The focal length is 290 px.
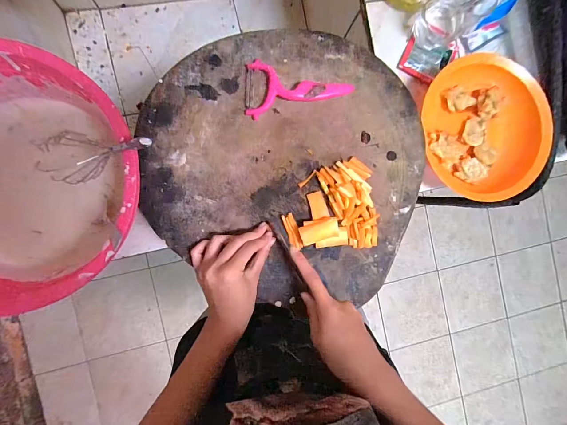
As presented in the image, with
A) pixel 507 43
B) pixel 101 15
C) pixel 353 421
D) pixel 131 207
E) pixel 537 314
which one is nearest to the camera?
pixel 353 421

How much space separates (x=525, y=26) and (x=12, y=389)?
163.2 centimetres

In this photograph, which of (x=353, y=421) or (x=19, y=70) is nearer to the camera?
(x=353, y=421)

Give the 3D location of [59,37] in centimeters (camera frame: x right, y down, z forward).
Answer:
(-46.6, -36.6, 60.9)

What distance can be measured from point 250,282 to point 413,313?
1.188m

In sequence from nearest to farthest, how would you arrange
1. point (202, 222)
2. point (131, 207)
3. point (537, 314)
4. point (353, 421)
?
1. point (353, 421)
2. point (131, 207)
3. point (202, 222)
4. point (537, 314)

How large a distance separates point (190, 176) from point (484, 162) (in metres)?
0.428

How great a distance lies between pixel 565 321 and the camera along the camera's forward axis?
4.545 ft

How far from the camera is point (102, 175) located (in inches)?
14.27

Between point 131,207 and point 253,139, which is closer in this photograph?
point 131,207

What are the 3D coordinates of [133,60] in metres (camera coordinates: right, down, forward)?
(-0.344, -0.350, 0.673)

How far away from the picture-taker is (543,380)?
1367 millimetres

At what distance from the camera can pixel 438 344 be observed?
1.297m

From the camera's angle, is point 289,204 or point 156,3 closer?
point 289,204

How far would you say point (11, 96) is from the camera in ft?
1.139

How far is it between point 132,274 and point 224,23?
912 millimetres

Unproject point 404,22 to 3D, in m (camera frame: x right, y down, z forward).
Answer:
(0.186, -0.292, 0.449)

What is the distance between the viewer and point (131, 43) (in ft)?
2.192

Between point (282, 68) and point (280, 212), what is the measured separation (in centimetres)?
18.3

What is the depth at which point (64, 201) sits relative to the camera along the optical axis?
36.5 centimetres

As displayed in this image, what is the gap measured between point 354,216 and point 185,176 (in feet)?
0.710

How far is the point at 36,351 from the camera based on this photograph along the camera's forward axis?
41.96 inches

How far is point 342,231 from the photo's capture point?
1.247ft
